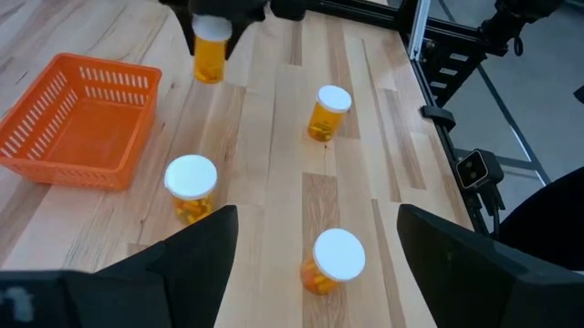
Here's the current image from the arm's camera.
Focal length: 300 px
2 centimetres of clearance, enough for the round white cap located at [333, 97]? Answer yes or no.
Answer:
No.
